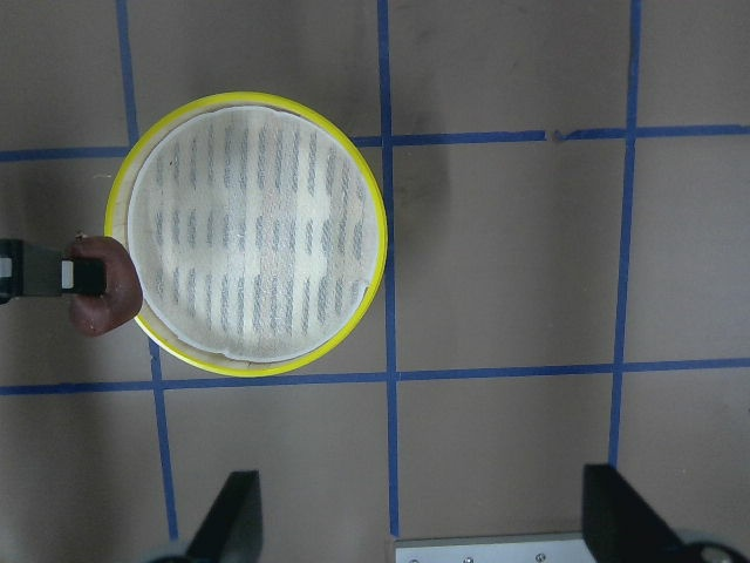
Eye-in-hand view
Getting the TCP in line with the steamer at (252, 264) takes 4.7 inches left and 1.8 inches up.
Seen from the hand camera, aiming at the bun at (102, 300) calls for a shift up.
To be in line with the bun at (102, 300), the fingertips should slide 7.6 inches left.
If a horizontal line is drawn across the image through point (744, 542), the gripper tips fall above it.
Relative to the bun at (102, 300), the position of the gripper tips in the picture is lower.
